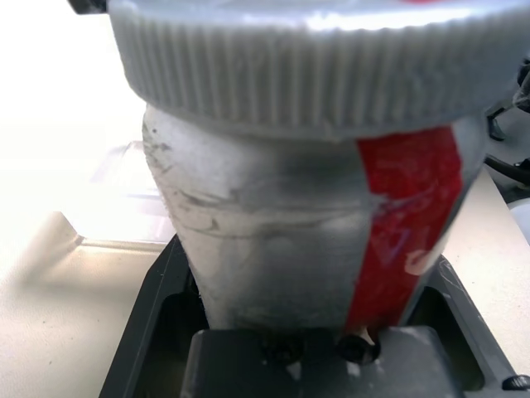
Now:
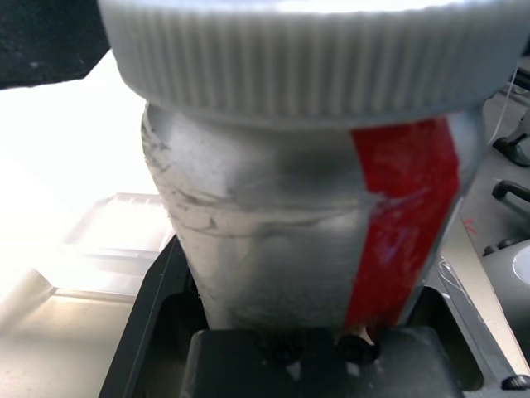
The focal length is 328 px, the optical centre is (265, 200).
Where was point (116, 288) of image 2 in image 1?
[149, 238]
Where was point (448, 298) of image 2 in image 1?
on the gripper
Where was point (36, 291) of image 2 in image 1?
[60, 240]
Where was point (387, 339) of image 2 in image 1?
on the gripper
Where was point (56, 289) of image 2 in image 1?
[83, 239]
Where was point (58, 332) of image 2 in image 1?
[89, 283]
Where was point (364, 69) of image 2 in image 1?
moved
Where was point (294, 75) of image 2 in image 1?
moved
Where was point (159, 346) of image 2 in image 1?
on the gripper
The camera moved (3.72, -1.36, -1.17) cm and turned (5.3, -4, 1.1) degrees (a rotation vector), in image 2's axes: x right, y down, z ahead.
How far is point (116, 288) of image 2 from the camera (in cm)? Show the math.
Same point in image 1: (149, 238)
Lens distortion: small
With the camera's turn undone = (149, 238) rotated by (-5.3, 4, -1.1) degrees = (174, 270)
Parallax in x = 174 - 116 = 58 px
Pixels from centre = 174 - 265 = -91 px
Depth = (focal length * move right - pixels from centre * move ahead) / parallax = (328 * 3.72 - (-91) * (-1.17)) / 58 = (1220.16 - 106.47) / 58 = 1113.69 / 58 = 19.2 cm
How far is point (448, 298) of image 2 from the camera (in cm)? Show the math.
Same point in image 1: it moves with the camera, so can't triangulate
Depth ≈ 7.6 cm
